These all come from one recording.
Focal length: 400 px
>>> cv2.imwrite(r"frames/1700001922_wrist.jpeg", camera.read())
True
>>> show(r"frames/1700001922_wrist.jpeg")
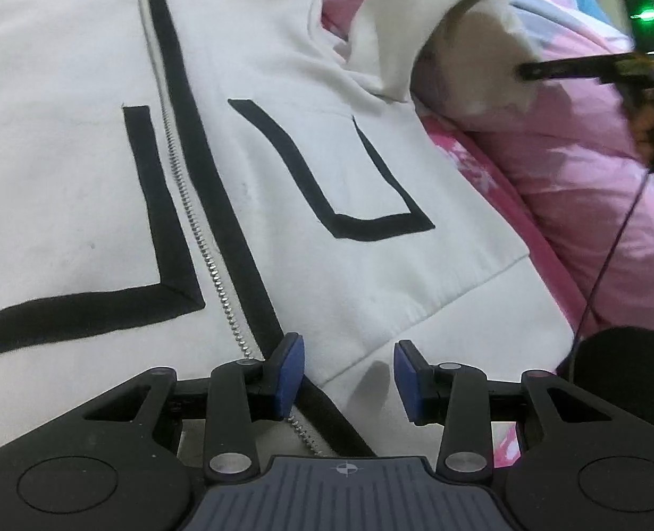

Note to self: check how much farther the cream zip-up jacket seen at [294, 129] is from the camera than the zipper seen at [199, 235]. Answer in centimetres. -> About 7.8cm.
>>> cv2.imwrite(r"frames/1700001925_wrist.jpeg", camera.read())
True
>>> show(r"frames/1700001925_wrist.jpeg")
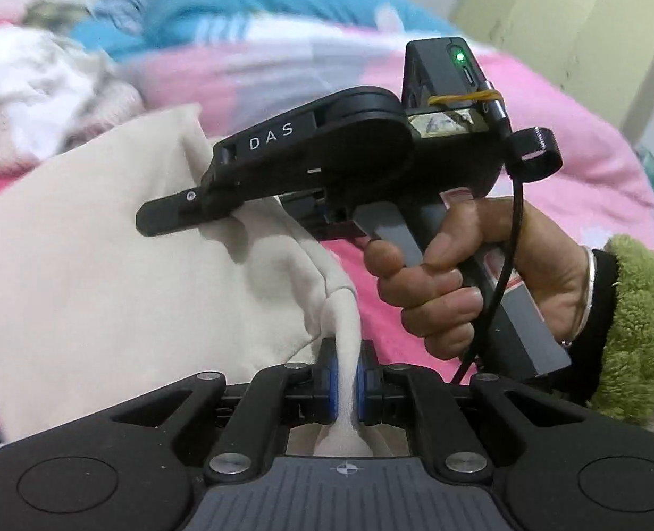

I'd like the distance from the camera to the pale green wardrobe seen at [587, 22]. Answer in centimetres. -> About 120.1cm.
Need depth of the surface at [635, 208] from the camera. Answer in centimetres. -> About 47.0cm.
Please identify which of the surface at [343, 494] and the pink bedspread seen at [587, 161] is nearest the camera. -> The surface at [343, 494].
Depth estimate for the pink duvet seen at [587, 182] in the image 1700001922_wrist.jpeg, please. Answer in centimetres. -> About 35.7cm.
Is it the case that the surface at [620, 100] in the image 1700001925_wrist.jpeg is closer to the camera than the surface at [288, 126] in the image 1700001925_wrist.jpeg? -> No.
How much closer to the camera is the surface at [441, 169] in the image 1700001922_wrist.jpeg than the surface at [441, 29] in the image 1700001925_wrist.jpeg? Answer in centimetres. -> 19.1cm.
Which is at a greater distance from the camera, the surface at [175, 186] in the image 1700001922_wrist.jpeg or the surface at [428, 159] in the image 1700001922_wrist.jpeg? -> The surface at [428, 159] in the image 1700001922_wrist.jpeg.
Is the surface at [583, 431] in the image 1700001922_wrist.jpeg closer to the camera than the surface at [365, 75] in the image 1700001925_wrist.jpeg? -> Yes.
